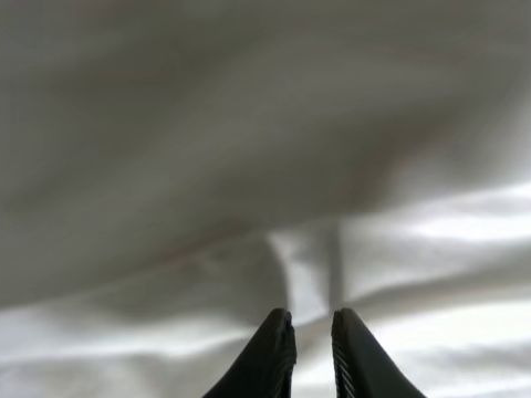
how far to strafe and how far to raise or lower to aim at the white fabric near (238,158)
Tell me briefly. Approximately 1.6 cm to the left and 4.4 cm up.
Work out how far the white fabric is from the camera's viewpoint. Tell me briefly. Estimated at 8.3 cm.
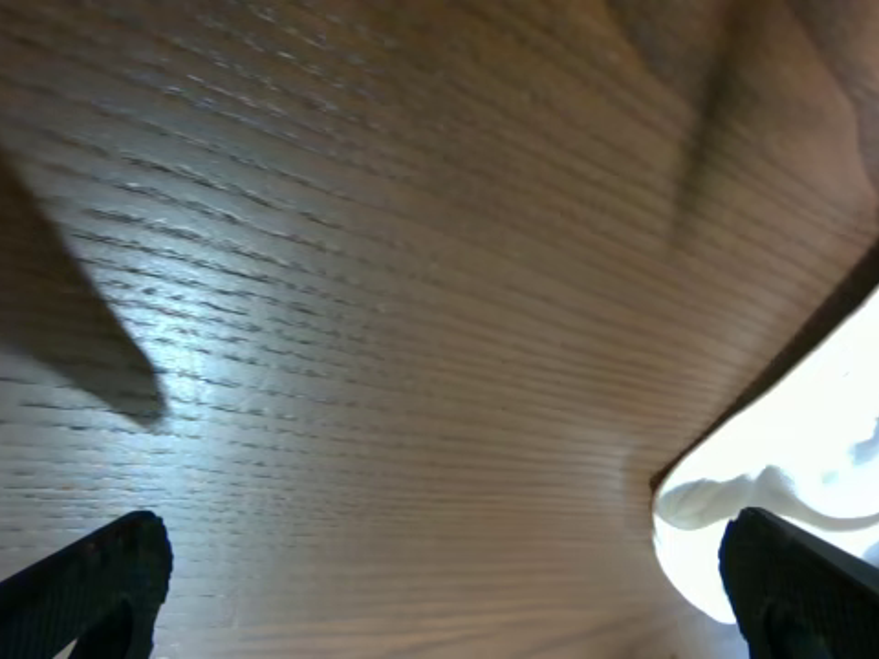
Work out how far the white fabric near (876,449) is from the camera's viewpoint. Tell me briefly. Estimated at 17.4 cm.
